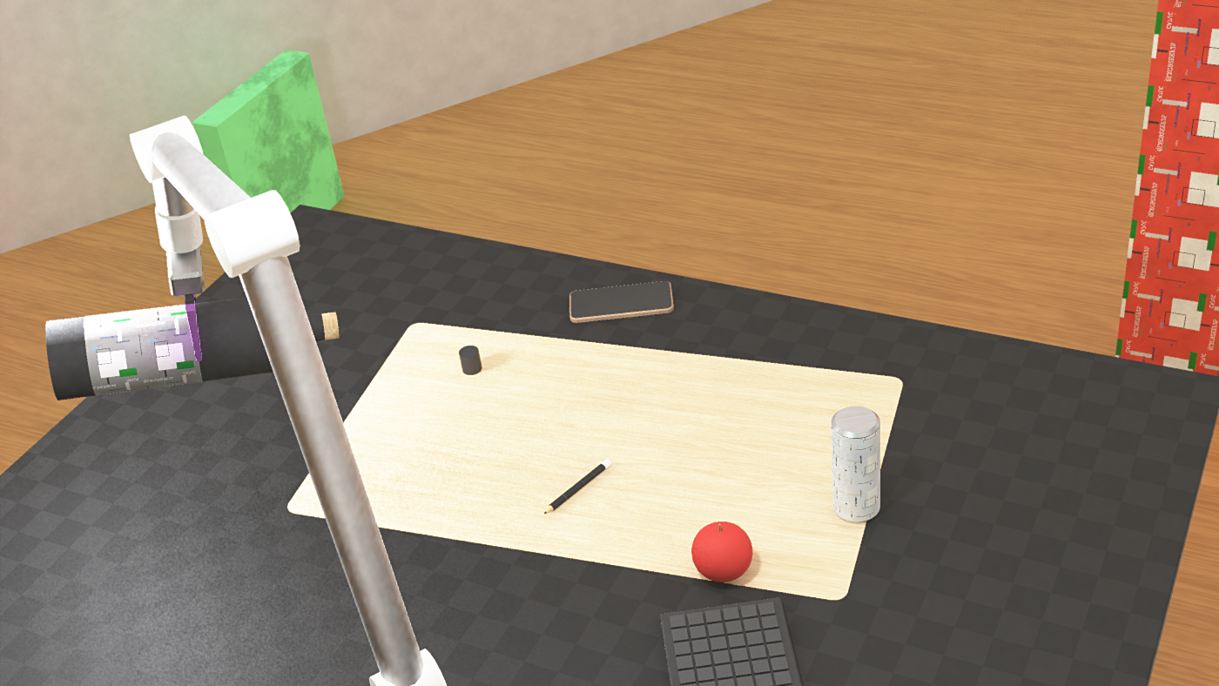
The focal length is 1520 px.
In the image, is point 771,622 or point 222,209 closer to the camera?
point 222,209

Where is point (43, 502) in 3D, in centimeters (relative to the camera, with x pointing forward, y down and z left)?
(189.3, 19.9, 70.5)

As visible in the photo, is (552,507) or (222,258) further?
(552,507)

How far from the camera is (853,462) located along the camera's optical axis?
1.656 m

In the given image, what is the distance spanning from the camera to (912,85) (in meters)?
4.100

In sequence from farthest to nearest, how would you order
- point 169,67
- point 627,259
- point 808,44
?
point 808,44 → point 169,67 → point 627,259

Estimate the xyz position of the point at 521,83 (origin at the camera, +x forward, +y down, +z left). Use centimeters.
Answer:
(435.3, -74.5, 25.1)

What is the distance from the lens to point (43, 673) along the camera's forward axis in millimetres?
1665

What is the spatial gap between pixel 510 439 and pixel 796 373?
0.373m

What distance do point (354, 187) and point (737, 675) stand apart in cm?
267.8

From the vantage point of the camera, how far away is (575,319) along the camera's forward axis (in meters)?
2.070

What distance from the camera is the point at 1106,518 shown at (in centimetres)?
168.0

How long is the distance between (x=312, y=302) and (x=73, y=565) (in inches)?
21.38

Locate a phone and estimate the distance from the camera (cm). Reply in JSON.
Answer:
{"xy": [621, 301], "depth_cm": 208.9}

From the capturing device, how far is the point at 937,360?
192.9 cm

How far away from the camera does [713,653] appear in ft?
5.133

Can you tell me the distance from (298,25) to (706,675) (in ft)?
9.297

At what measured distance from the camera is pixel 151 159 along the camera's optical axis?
1513 mm

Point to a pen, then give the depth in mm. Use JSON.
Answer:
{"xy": [578, 486], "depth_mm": 1800}
